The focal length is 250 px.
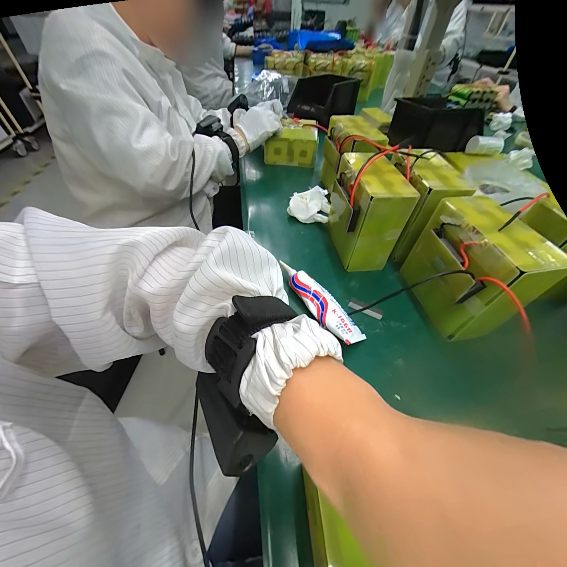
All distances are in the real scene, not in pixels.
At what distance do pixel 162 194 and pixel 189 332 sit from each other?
18.65 inches

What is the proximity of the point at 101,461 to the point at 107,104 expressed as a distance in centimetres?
51.7

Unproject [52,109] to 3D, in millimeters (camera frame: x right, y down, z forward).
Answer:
(-435, -327, 472)

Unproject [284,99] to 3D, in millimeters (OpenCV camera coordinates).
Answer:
(6, -763, 1038)

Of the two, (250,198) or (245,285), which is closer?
(245,285)

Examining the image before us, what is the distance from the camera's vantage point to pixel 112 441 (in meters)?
0.25

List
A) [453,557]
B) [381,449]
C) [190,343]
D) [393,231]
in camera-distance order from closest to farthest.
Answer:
[453,557]
[381,449]
[190,343]
[393,231]

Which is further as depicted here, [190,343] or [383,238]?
[383,238]

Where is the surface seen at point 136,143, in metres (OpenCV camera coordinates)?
(-0.260, -0.247, 0.443)

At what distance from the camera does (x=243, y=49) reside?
6.518 ft

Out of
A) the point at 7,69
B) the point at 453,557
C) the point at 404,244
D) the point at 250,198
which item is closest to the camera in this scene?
the point at 453,557

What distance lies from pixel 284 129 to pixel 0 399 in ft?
2.56

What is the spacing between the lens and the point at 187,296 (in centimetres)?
15.2

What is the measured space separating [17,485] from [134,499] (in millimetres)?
158

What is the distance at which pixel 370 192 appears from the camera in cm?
34.3

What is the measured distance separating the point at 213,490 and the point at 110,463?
0.18 metres

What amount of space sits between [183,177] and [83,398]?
42.7 centimetres

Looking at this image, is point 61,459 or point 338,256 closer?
point 61,459

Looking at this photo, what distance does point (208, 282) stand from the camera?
150 mm

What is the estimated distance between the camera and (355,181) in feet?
1.24

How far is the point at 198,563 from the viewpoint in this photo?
0.30m

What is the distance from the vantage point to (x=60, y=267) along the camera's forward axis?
171 millimetres

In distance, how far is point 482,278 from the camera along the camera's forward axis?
28.9cm
